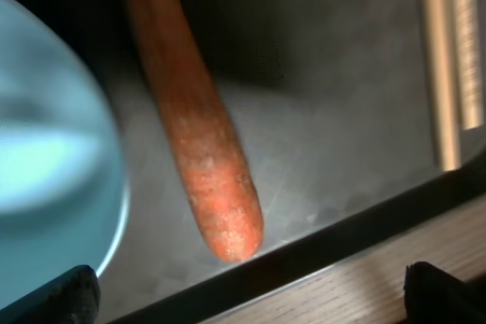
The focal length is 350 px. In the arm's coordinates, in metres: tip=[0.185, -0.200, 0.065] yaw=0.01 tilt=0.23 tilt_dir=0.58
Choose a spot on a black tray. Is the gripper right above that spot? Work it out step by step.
Black tray: pixel (308, 29)
Where the gripper would land: (228, 209)
Offset right in the image: about 0.038 m
Offset up in the image: about 0.067 m
Image right, in the arm's axes = (cos(yaw), sin(yaw)) = (cos(0.01), sin(0.01)) = (1.000, 0.010)
Image up, in the arm's axes = (-sin(yaw), cos(yaw)) = (-0.010, 1.000)
Move = offset right * image right + offset up * image up = 0.038 * (1.000, 0.010) + 0.067 * (-0.010, 1.000) = (0.037, 0.067) m
Goal = tip + move = (0.185, -0.200) + (0.037, 0.067) = (0.222, -0.133) m
Length of the move = sqrt(0.037^2 + 0.067^2) = 0.077 m
Lined up (within 0.02 m)? 0.077 >= 0.02, so no
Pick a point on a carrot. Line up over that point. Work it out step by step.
Carrot: pixel (208, 152)
Where the gripper would land: (228, 209)
Offset right in the image: about -0.007 m
Offset up in the image: about 0.023 m
Image right, in the arm's axes = (cos(yaw), sin(yaw)) = (cos(0.01), sin(0.01)) = (1.000, 0.010)
Image up, in the arm's axes = (-sin(yaw), cos(yaw)) = (-0.010, 1.000)
Move = offset right * image right + offset up * image up = -0.007 * (1.000, 0.010) + 0.023 * (-0.010, 1.000) = (-0.007, 0.023) m
Goal = tip + move = (0.185, -0.200) + (-0.007, 0.023) = (0.178, -0.177) m
Length of the move = sqrt((-0.007)^2 + 0.023^2) = 0.024 m
Lined up before the move (within 0.02 m)? 0.024 >= 0.02, so no
